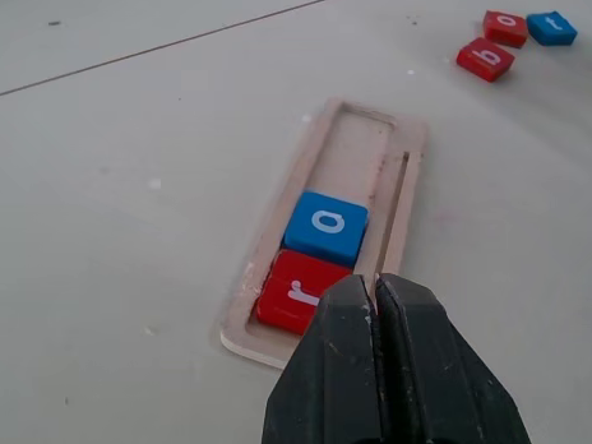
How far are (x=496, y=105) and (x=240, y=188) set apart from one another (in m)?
0.184

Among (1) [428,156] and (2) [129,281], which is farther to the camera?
(1) [428,156]

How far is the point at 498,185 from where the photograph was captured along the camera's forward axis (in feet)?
0.874

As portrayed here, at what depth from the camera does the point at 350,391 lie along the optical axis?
6.4 cm

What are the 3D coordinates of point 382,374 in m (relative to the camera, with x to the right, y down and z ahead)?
(0.013, 0.023, 0.072)

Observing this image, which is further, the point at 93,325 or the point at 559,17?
the point at 559,17

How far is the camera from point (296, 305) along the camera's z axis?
0.186 meters

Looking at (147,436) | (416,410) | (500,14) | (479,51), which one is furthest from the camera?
(500,14)

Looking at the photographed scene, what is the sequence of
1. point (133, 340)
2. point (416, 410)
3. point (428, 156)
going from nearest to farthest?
point (416, 410)
point (133, 340)
point (428, 156)

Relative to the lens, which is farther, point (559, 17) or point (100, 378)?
point (559, 17)

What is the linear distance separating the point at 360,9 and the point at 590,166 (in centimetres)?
20.2

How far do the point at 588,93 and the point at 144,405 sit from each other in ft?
1.145

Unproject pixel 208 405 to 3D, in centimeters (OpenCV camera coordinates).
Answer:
(-3.0, 6.2, 16.8)

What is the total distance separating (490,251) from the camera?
0.231 meters

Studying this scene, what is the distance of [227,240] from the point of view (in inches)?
8.62

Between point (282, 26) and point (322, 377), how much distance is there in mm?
325

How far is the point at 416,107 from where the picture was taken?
30.8cm

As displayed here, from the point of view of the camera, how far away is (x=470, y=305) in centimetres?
20.8

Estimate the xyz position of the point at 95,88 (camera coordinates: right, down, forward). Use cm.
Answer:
(-10.7, -7.1, 27.8)

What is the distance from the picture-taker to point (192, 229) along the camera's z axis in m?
0.221

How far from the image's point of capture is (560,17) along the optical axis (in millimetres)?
403

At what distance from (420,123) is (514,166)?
5.9 cm
